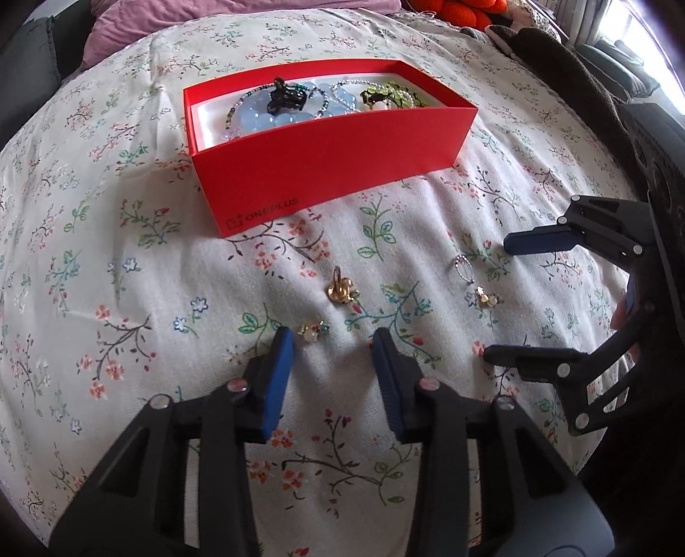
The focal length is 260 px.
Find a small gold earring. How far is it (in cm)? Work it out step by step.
Pixel: (341, 291)
Edges: (329, 298), (350, 279)
Size in the image = √((350 - 329)² + (298 - 279)²) = 28 px
Physical size ≈ 1.5 cm
Depth = focal length × physical size / size in the image = 260 × 1.5 / 28 = 13.9 cm
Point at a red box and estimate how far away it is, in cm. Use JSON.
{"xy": [262, 177], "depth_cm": 11.5}
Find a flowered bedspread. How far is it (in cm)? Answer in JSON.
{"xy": [124, 300], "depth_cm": 10.8}
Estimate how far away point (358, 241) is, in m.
0.14
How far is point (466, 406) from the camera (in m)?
0.07
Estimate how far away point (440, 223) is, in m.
0.16
